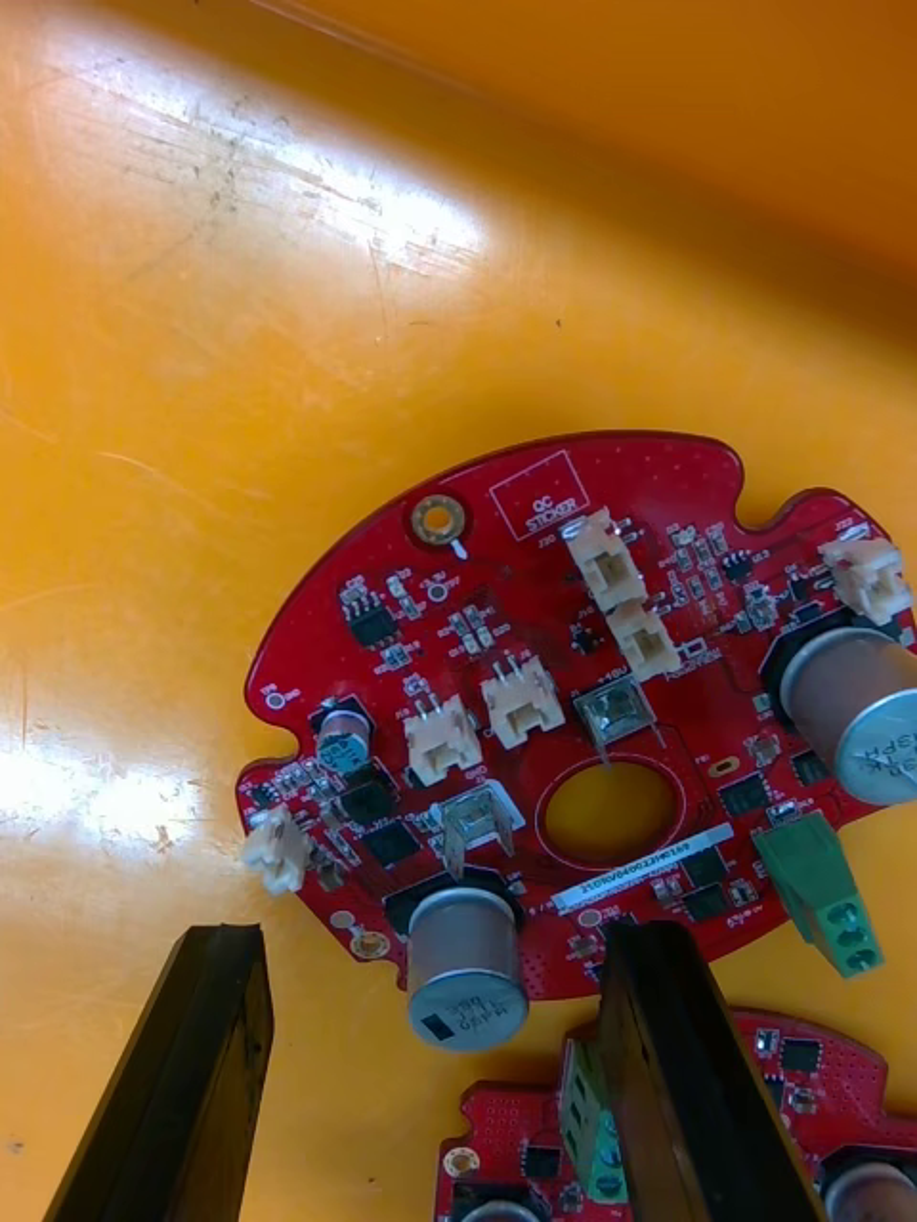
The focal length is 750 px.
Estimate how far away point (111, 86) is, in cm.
8.8
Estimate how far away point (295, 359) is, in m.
0.10
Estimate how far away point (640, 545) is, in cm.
8.7
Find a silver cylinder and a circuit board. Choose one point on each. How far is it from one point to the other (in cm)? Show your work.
Silver cylinder: pixel (463, 961), depth ≈ 9.6 cm
Circuit board: pixel (472, 646), depth ≈ 9.1 cm
Offset in the image plane ≈ 4.1 cm
Depth offset = 9.6 − 9.1 = 0.5 cm
Distance = √(offset in the image plane² + depth offset²) = √(4.1² + 0.5²) = 4.1 cm
